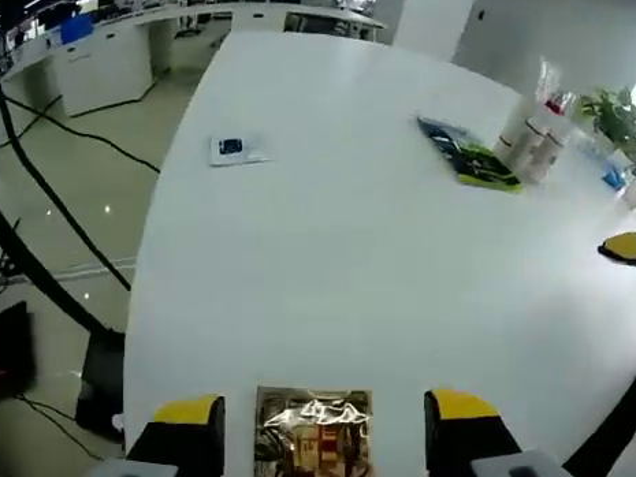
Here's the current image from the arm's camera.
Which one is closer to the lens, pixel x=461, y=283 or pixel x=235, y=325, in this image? Pixel x=235, y=325
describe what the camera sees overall A white table in an office-like room, with a few packets lying on it and a white container plus some green leaves toward the far right. Yellow and black gripper tips show at the bottom edge, with a shiny packet between them. Black cables hang on the left over a glossy floor, and more white desks are in the background.
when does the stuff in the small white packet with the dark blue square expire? Can't tell, no expiry date is readable on it in this photo.
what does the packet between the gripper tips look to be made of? It looks like shiny metallic foil or foil-coated plastic.
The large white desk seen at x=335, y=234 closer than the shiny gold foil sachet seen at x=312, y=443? No
